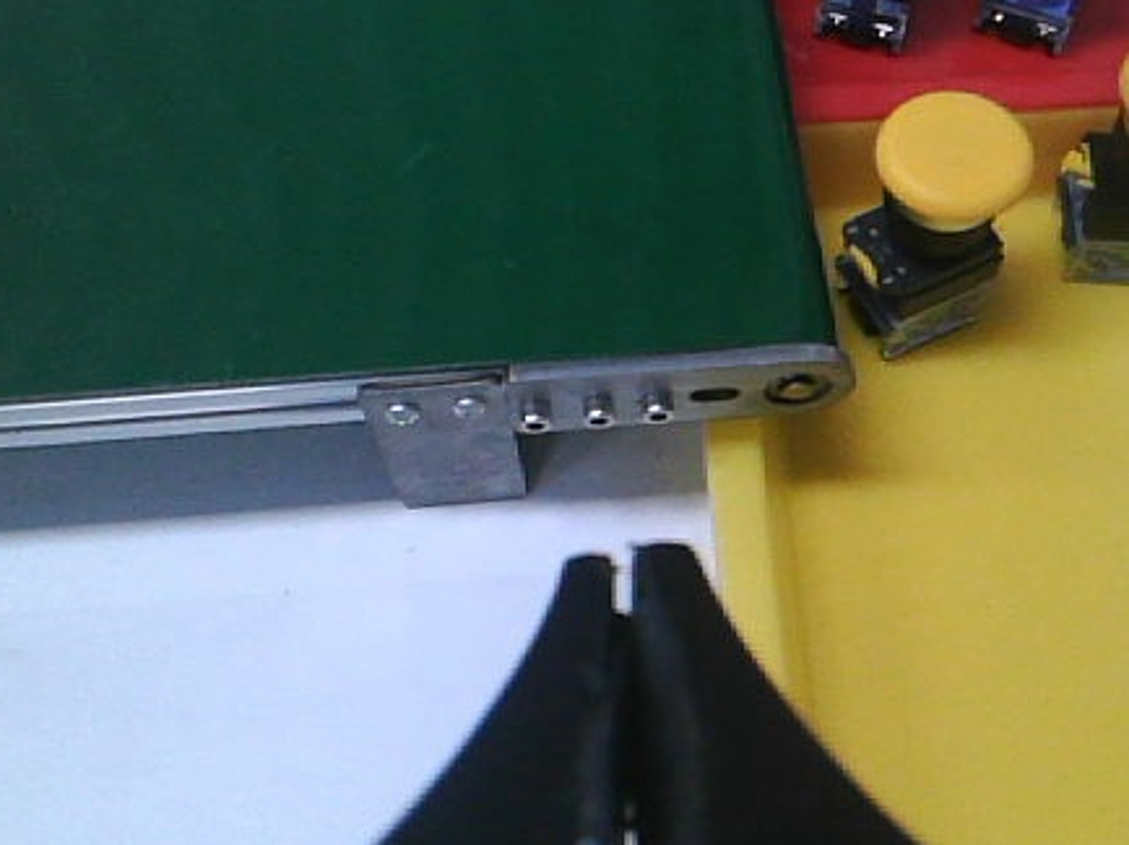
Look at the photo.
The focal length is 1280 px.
Is the right half of the image free of the part of the yellow tray @ 1104,583?
No.
If the yellow button @ 953,154 were knocked straight sideways toward the closer of the photo's left and right edges, which edge would it head for, right or left?
Right.
If the robot kept only the right half of the image, would the yellow button @ 953,154 still be visible?
Yes.
Which side of the photo is the yellow tray @ 1104,583 on, left or right?
Right.
